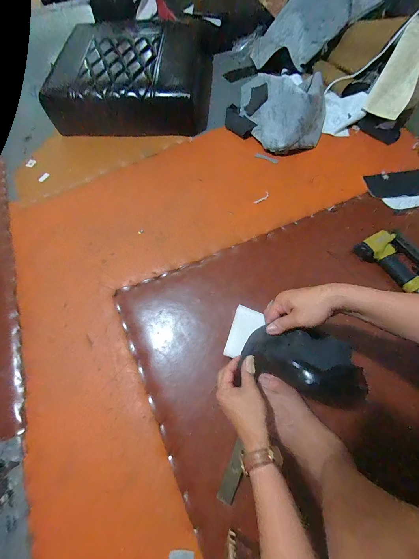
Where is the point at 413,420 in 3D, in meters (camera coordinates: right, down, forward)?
(0.436, 0.301, 0.479)

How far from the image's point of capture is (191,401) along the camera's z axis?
1.621ft

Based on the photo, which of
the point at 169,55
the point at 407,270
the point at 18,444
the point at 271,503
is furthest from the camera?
the point at 169,55

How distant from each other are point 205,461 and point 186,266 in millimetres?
447

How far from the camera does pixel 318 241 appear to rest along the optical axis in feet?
2.101

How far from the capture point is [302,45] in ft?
2.628

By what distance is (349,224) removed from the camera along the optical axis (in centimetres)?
66.0

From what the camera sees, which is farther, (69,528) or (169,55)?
(169,55)

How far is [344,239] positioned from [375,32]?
908mm

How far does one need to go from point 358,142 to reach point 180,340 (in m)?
0.919

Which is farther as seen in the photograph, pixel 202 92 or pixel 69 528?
pixel 202 92

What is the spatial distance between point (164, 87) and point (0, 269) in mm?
768

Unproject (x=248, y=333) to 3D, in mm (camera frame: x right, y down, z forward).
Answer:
(79, 110, 456)

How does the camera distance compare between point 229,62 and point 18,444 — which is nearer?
point 18,444

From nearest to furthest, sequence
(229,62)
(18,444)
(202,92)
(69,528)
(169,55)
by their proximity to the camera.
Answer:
(69,528)
(18,444)
(169,55)
(202,92)
(229,62)

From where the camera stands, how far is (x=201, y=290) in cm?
59.2

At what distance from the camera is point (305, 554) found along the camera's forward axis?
0.822 feet

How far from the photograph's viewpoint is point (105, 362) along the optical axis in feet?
1.752

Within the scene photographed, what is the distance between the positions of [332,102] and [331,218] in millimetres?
474

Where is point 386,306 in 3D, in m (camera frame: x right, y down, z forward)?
(0.248, 0.039, 0.315)

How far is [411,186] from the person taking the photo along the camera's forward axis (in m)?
0.705

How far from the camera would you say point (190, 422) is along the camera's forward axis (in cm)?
48.2

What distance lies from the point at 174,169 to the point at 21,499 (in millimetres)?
879
